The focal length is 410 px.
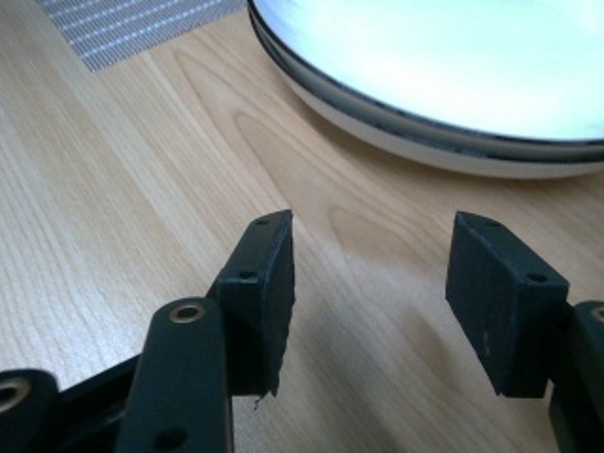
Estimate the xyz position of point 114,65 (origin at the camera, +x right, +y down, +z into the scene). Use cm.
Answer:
(-8.2, -7.1, 18.4)

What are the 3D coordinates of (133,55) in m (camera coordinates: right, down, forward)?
(-0.075, -0.076, 0.187)

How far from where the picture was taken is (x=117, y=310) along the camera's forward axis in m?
0.12

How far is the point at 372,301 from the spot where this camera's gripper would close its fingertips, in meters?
0.02

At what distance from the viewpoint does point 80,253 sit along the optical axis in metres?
0.14

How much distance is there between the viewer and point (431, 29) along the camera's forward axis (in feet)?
0.57

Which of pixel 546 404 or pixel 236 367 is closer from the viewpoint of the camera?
pixel 236 367

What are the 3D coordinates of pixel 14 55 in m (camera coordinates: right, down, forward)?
(-0.127, -0.076, 0.190)

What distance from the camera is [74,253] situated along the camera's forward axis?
0.444 feet

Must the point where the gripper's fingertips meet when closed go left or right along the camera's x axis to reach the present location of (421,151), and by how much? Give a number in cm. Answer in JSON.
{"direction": "right", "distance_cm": 1.7}

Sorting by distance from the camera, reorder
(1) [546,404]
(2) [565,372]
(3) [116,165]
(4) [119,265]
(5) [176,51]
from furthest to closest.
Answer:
(5) [176,51]
(3) [116,165]
(4) [119,265]
(1) [546,404]
(2) [565,372]

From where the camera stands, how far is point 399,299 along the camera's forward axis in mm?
121

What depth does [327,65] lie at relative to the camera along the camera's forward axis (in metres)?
0.16

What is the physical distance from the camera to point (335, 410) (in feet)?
0.35

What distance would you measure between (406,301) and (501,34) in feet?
0.42

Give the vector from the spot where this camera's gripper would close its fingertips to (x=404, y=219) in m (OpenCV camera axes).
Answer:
(0.018, -0.011, 0.024)

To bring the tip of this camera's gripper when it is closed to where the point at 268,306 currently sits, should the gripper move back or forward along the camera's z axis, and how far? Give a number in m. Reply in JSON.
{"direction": "back", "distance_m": 0.038}

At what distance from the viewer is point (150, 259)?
13.3 centimetres

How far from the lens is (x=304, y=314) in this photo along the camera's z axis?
12.1cm

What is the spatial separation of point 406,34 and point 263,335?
15.1 cm

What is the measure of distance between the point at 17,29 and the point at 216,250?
0.16m

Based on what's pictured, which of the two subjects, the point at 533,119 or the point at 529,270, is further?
the point at 533,119

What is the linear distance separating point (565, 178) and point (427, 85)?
61 millimetres

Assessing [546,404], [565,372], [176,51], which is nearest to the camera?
[565,372]

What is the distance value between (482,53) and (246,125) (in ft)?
0.33

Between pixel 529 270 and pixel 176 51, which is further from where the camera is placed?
pixel 176 51

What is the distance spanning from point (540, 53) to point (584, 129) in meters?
0.05
